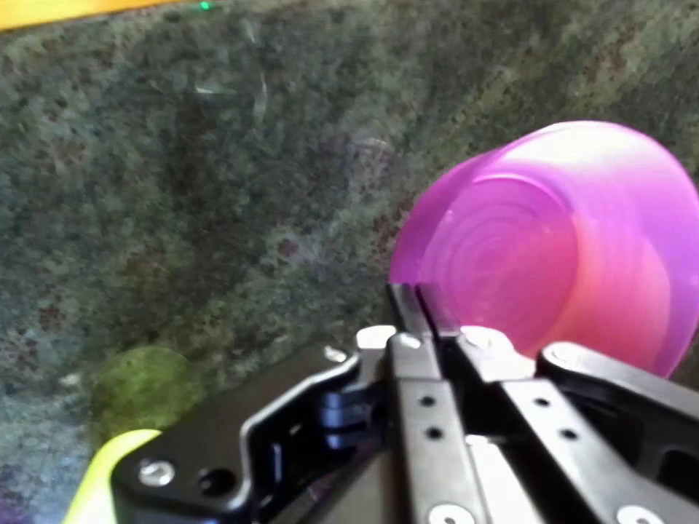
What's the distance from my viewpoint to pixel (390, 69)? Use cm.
About 28.1 cm

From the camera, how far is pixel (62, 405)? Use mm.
About 269 mm

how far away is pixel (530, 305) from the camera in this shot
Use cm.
About 22.8 cm

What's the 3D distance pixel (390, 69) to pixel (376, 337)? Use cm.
About 18.5 cm

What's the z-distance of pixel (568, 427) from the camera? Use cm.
About 9.2 cm

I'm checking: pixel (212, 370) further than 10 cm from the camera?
Yep

